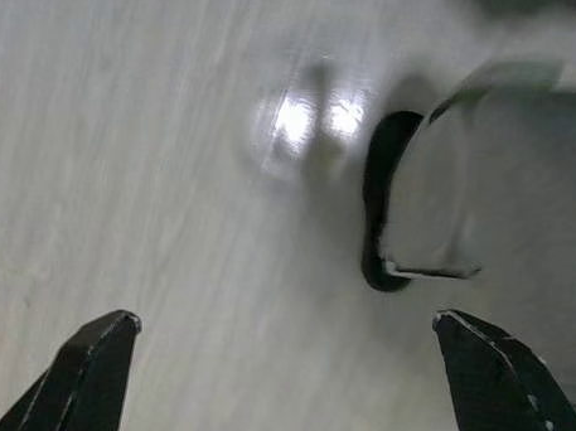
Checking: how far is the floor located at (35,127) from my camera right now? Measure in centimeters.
roughly 58.7 centimeters
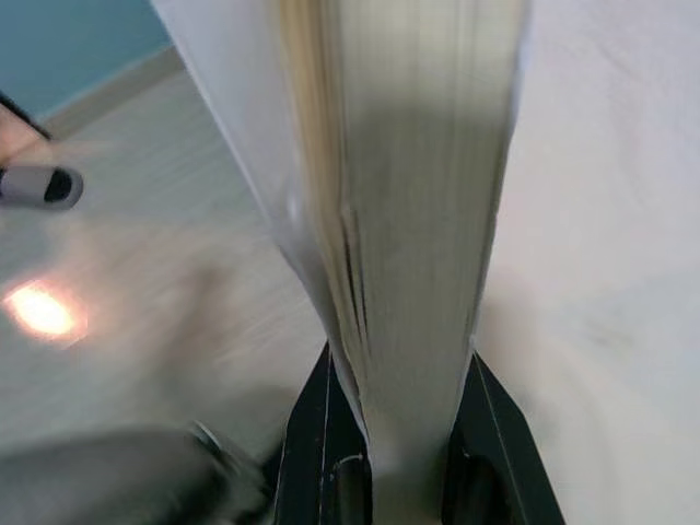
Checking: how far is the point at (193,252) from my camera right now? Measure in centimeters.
roughly 85.7 centimeters
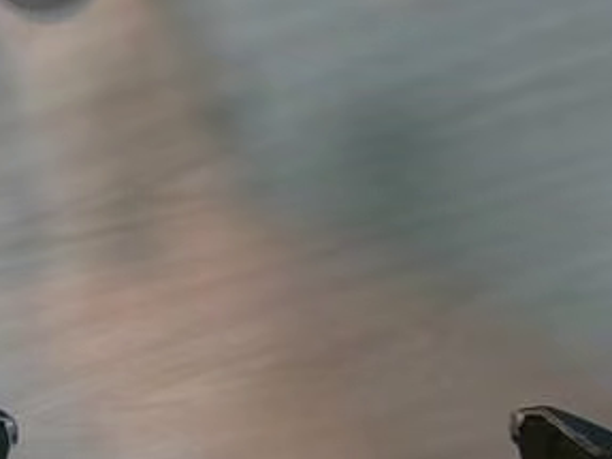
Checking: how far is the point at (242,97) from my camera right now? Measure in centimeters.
roughly 62.9 centimeters
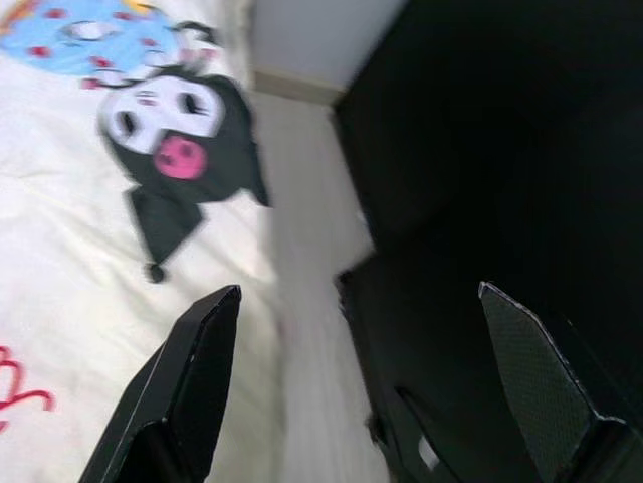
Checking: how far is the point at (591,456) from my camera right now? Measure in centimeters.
roughly 6.8 centimeters
